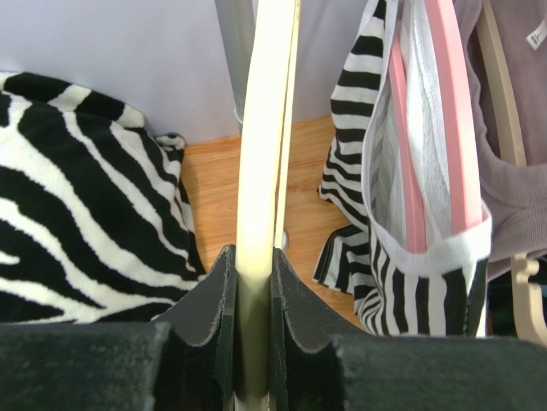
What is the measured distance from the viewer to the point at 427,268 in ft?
0.581

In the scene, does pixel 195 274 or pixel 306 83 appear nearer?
pixel 195 274

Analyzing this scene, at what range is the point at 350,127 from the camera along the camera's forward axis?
44.5 cm

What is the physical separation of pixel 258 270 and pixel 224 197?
55.8 cm

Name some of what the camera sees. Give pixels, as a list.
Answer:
- bare cream hanger [264, 128]

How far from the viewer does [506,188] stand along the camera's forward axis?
9.57 inches

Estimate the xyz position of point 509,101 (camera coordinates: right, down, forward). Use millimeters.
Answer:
(171, -75, 275)

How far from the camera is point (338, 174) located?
0.534m

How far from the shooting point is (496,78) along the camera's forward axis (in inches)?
11.36

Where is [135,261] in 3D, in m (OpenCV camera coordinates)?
(-0.175, 0.071, 0.457)

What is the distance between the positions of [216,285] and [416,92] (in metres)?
0.159

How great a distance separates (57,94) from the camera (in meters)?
0.507

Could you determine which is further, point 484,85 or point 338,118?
point 338,118

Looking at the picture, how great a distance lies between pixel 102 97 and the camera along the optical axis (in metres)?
0.550

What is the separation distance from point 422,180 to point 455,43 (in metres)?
0.065

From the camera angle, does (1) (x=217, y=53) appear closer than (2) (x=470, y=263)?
No

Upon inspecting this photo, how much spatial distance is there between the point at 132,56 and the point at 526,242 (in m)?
0.502

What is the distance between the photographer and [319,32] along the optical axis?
0.526 m
